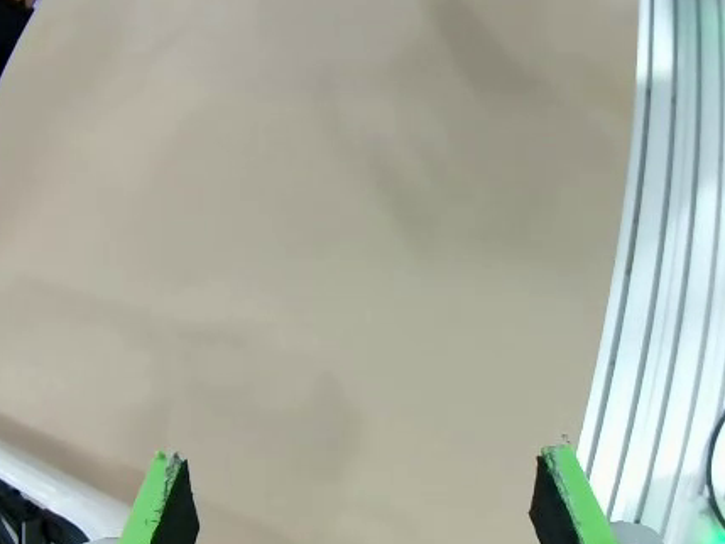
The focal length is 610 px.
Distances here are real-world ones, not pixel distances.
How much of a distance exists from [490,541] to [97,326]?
0.338 meters

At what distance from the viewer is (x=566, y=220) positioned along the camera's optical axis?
42.7 centimetres

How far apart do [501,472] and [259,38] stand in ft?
1.311

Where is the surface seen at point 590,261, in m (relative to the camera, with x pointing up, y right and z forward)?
(0.009, 0.163, 0.417)

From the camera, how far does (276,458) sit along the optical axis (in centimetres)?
41.3

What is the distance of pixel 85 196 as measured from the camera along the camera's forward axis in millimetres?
488

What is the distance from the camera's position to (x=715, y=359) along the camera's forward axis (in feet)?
1.716

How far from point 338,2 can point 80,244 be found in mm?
302

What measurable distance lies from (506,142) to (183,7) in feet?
1.063

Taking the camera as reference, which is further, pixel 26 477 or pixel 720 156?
pixel 720 156

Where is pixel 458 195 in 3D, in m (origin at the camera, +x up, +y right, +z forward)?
(0.056, 0.070, 0.442)

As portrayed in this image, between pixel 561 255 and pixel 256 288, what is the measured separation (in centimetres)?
22.2

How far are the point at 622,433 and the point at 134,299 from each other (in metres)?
0.444

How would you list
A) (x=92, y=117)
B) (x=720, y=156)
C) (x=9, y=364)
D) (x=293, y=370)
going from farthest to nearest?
(x=720, y=156), (x=92, y=117), (x=9, y=364), (x=293, y=370)

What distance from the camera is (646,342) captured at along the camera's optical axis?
537mm

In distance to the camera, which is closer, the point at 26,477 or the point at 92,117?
the point at 26,477

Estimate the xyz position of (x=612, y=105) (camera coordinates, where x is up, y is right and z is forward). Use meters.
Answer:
(0.133, 0.196, 0.444)

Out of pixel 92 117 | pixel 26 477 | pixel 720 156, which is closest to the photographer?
pixel 26 477

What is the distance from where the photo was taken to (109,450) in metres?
0.430

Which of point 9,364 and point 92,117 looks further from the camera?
point 92,117

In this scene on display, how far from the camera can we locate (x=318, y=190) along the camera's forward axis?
45.8cm

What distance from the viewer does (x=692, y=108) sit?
58.7cm

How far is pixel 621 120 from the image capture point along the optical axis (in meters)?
0.440
